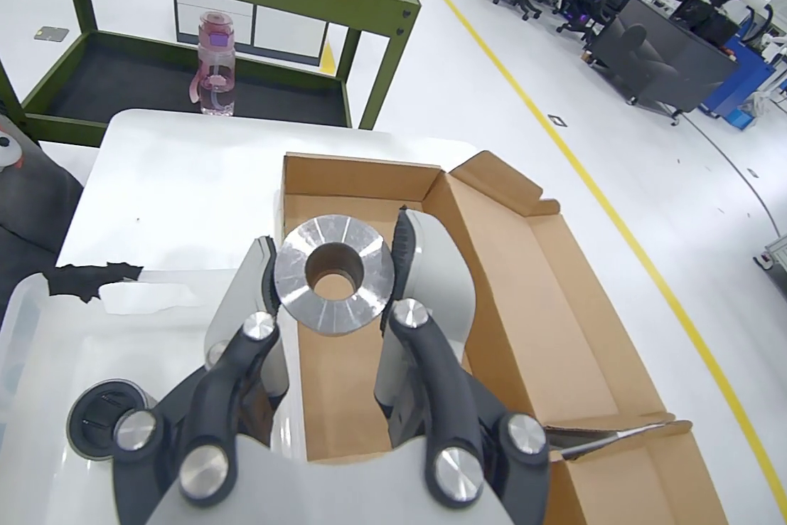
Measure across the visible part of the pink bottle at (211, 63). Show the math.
True span ≈ 7.3 cm
Edge pixels: (199, 63), (234, 63)
Apparent span = 234 − 199 = 35 px
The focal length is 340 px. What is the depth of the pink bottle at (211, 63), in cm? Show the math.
Distance = focal length × true span ÷ apparent span = 340 × 7.3 ÷ 35 = 70.9 cm
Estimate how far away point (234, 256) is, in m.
0.40
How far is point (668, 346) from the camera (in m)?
1.29
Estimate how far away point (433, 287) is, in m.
0.10
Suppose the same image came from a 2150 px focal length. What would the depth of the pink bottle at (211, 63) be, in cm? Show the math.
Distance = focal length × true span ÷ apparent span = 2150 × 7.3 ÷ 35 = 448.4 cm
